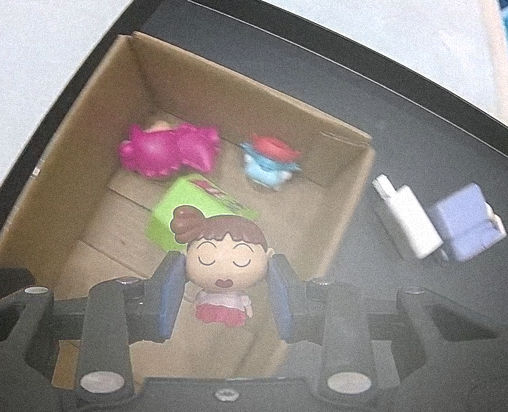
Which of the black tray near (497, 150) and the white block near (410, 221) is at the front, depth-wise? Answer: white block
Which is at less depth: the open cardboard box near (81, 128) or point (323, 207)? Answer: open cardboard box near (81, 128)
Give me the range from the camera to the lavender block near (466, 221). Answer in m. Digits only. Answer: 0.267
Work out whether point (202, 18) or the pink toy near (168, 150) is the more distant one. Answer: point (202, 18)
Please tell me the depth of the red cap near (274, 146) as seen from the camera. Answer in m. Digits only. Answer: 0.256
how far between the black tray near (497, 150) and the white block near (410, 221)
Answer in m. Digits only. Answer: 0.127
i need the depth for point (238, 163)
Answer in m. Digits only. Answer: 0.304
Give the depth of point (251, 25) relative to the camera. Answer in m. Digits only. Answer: 0.341
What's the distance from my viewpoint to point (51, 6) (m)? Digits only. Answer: 0.343
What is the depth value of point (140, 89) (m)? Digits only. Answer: 0.274
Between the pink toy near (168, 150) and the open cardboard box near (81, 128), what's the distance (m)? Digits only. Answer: 0.064
